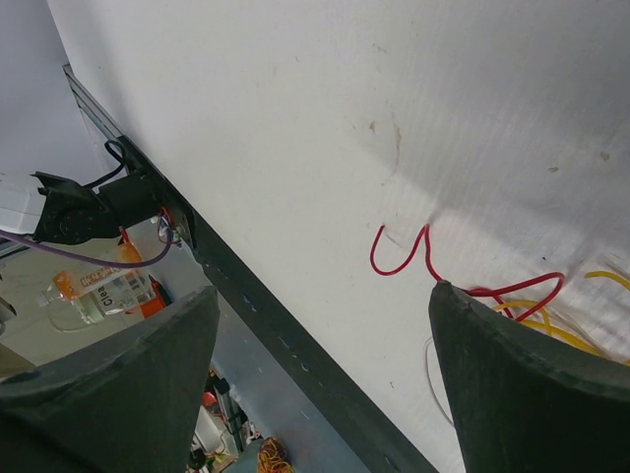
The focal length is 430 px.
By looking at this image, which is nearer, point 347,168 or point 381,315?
point 347,168

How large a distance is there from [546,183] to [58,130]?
84.3 centimetres

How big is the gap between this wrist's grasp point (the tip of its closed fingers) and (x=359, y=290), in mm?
138

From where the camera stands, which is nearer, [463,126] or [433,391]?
[463,126]

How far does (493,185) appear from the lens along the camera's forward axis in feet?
0.545

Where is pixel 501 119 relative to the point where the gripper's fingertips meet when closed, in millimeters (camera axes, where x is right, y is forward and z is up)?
(64, 2, 61)

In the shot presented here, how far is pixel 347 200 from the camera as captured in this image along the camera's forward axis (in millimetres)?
248

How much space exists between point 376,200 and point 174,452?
6.20 inches

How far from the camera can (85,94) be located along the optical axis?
0.667m

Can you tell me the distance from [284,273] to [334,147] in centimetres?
16.1

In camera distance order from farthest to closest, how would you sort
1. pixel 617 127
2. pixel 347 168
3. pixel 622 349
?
pixel 347 168 → pixel 622 349 → pixel 617 127

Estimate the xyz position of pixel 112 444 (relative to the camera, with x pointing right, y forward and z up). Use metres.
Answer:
(-0.036, 0.076, -0.037)

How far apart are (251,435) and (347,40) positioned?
100.4cm

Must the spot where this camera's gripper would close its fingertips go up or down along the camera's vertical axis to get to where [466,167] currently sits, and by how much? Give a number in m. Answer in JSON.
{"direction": "up", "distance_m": 0.048}

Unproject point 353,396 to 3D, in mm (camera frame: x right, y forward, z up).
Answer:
(35, 376, -143)

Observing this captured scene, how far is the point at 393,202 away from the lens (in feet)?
0.713

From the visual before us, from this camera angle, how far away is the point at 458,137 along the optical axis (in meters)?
0.169

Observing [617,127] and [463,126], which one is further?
[463,126]

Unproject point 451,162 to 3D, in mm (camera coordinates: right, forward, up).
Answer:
(57, 177, 31)

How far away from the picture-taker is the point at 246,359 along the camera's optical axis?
0.634 metres

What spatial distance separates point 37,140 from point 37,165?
2.04 inches

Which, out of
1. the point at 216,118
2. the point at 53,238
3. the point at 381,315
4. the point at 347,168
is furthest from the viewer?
the point at 53,238

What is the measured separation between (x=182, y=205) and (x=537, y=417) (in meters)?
0.485

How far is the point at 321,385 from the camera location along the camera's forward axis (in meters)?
0.429

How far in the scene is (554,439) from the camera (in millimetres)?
67

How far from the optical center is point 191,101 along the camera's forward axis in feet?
1.172

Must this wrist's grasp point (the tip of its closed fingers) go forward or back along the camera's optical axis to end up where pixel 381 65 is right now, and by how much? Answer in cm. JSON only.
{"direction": "forward", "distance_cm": 3.4}
